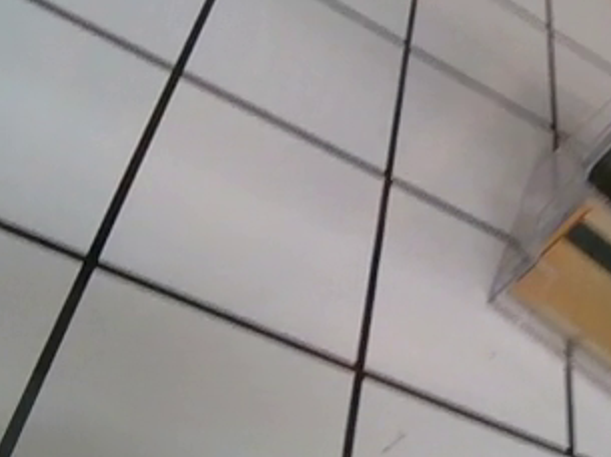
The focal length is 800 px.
### Between the point at (539, 455) and the point at (473, 357), how far is it, in cm?
~4.6 cm.

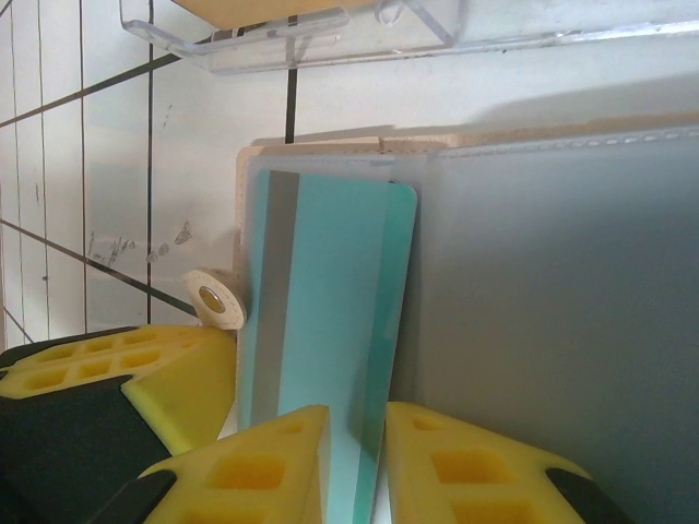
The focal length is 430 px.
### Between the point at (251, 44) and the point at (339, 47), how far is it, in cm?
~4.0 cm.

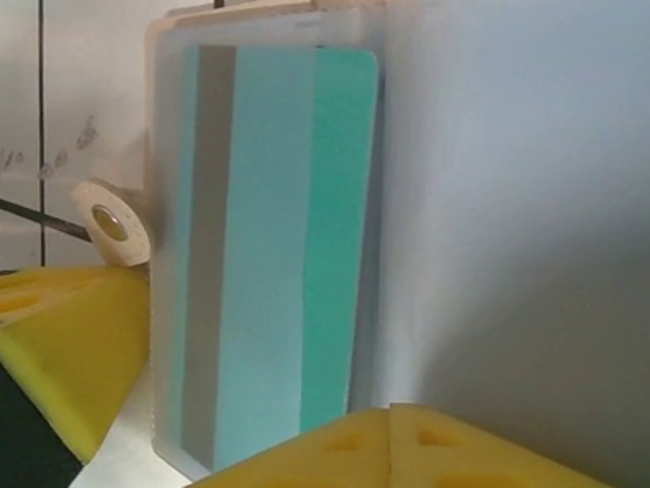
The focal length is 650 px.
### Between the point at (596, 364) and the point at (637, 192), how far is it, in cm?
~2.2 cm.

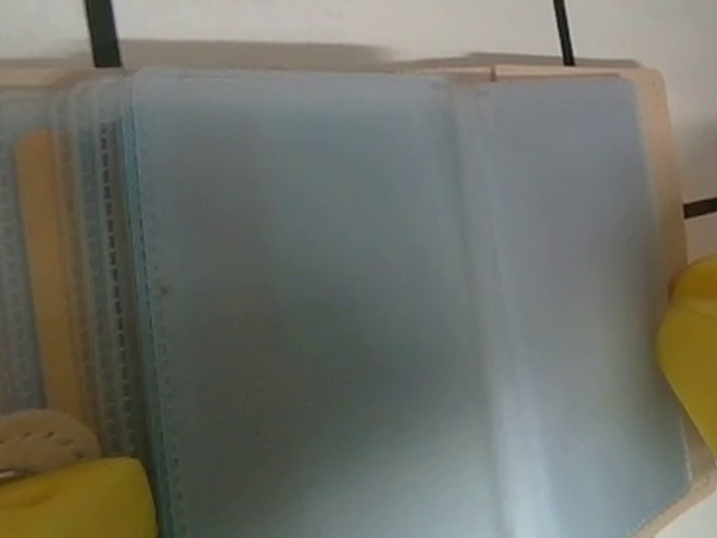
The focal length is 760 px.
### Between the point at (606, 239) and the point at (97, 414), how far is it, in cm?
~10.5 cm.

